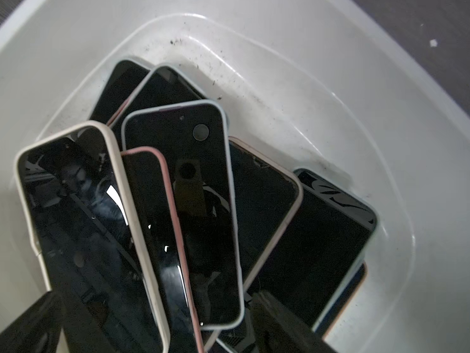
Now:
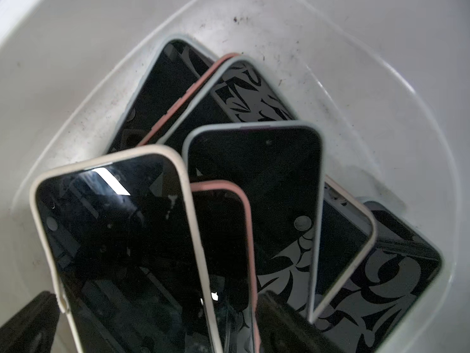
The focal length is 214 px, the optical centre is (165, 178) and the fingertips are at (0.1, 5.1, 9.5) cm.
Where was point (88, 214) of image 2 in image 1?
[49, 173]
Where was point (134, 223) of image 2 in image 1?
[79, 177]
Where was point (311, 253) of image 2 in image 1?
[229, 200]
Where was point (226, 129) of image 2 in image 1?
[150, 111]
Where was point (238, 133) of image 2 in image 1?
[159, 113]
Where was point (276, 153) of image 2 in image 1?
[189, 125]
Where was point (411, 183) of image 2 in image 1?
[344, 153]
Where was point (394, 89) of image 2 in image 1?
[298, 76]
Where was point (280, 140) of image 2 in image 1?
[190, 115]
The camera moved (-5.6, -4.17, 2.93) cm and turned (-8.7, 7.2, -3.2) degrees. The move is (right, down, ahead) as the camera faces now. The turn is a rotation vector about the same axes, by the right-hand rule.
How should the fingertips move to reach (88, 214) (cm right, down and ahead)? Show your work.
Same point in image 1: (49, 173)
Lens distortion: small
Without the rotation = (49, 173) rotated by (8.7, -7.2, 3.2) degrees = (10, 130)
Shift in y = 130 - 214 = -84 px
Pixels from centre = 130 - 178 = -48 px
Depth = (focal length · move down - pixels from centre · move ahead) / shift = (214 · (-4.17) - (-48) · 2.93) / (-84) = (-892.38 - (-140.64)) / (-84) = -751.74 / (-84) = 8.9 cm
Right of the camera = (x - centre x) · depth / focal length = (88 - 165) · 8.9 / 214 = -3.2 cm
Down from the camera = (y - centre y) · depth / focal length = (214 - 178) · 8.9 / 214 = 1.5 cm
Offset = (right, down, depth) - fingertips = (-3.2, 1.5, 8.9) - (0.1, 5.1, 9.5) = (-3.3, -3.6, -0.6) cm
Is that point where the fingertips would close? no
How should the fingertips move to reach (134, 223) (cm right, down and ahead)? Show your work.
Same point in image 1: (79, 177)
Lens distortion: small
Without the rotation = (79, 177) rotated by (8.7, -7.2, 3.2) degrees = (45, 137)
Shift in x = 45 - 134 = -89 px
Pixels from centre = 45 - 165 = -120 px
Depth = (focal length · move right - pixels from centre · move ahead) / shift = (214 · (-5.6) - (-120) · 2.93) / (-89) = (-1198.4 - (-351.6)) / (-89) = -846.8 / (-89) = 9.5 cm
Right of the camera = (x - centre x) · depth / focal length = (134 - 165) · 9.5 / 214 = -1.4 cm
Down from the camera = (y - centre y) · depth / focal length = (223 - 178) · 9.5 / 214 = 2.0 cm
Offset = (right, down, depth) - fingertips = (-1.4, 2.0, 9.5) - (0.1, 5.1, 9.5) = (-1.5, -3.1, 0.0) cm
Is that point where the fingertips would close? no
